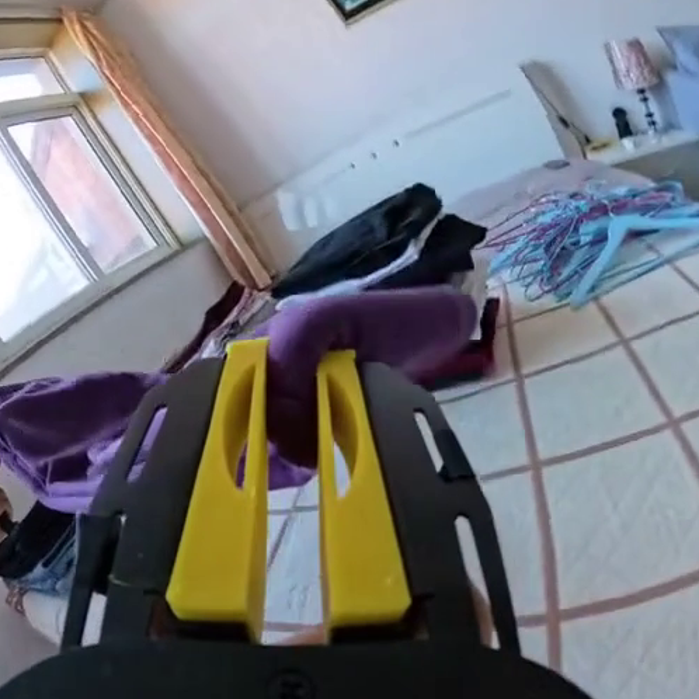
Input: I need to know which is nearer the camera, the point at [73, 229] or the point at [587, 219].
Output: point at [587, 219]
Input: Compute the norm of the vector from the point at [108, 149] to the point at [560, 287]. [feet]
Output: 7.9
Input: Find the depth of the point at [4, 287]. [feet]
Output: 4.1
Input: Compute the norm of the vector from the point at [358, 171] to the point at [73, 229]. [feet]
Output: 4.9
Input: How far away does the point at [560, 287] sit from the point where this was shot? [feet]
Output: 2.4
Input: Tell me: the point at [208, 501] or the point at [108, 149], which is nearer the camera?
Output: point at [208, 501]
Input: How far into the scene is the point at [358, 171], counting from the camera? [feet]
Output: 6.8
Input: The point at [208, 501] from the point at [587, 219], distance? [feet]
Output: 3.2
